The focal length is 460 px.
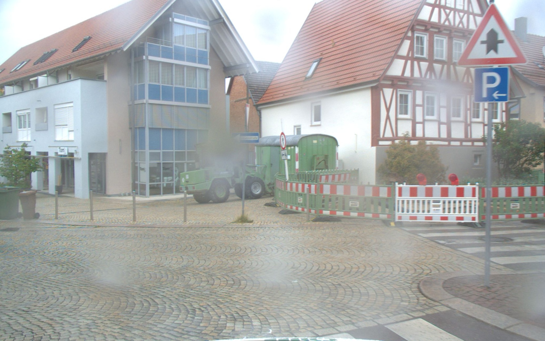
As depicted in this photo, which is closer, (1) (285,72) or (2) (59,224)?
(2) (59,224)

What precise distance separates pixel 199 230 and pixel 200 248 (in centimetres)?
280

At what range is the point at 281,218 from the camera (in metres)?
13.8

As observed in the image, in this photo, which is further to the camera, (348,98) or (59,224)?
(348,98)

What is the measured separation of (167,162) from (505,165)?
20.8 m

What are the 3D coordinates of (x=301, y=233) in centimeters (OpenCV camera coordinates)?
(61, 155, 1129)

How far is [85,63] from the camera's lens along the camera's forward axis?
104 ft

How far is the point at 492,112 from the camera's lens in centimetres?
2484

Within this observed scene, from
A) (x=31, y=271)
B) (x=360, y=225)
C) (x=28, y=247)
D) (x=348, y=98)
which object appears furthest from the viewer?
(x=348, y=98)

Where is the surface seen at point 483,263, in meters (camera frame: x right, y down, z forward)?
(3.39, 1.49, 7.50)

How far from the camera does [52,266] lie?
26.5 feet

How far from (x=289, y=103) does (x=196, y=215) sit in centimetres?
1388

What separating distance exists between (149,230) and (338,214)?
17.3 feet

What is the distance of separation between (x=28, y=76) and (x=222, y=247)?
1486 inches

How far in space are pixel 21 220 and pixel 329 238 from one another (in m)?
11.6

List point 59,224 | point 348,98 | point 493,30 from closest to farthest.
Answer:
point 493,30
point 59,224
point 348,98

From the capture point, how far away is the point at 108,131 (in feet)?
101

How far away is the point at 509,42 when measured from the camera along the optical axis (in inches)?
223

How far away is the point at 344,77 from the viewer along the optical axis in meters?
23.3

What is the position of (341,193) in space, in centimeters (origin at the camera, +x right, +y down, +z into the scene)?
(181, 70, 1279)

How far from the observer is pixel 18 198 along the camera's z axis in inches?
640

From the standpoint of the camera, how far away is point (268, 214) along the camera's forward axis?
15.0 meters
